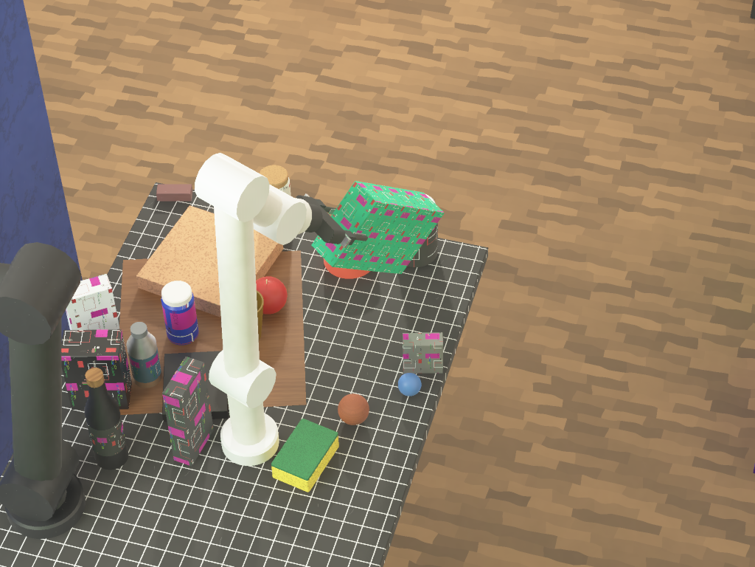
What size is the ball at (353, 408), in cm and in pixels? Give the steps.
Actual size ≈ 5.5 cm
Endpoints: (353, 393), (353, 424)
Size in the image = 424 - 393 = 31 px
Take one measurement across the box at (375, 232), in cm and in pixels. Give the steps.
Actual size ≈ 17.4 cm
Endpoints: (351, 268), (404, 189)
Size in the image = √((404 - 351)² + (268 - 189)²) = 95 px
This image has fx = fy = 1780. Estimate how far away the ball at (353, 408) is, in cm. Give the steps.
Depth = focal length × actual size / size in the image = 1780 × 5.5 / 31 = 315.8 cm
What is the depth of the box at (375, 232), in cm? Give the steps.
Depth = focal length × actual size / size in the image = 1780 × 17.4 / 95 = 326.0 cm
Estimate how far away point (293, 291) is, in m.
3.441
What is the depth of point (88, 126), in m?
4.694
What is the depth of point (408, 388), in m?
3.235
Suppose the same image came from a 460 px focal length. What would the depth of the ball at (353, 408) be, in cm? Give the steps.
Depth = focal length × actual size / size in the image = 460 × 5.5 / 31 = 81.6 cm
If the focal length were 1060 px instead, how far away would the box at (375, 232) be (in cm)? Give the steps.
Depth = focal length × actual size / size in the image = 1060 × 17.4 / 95 = 194.1 cm
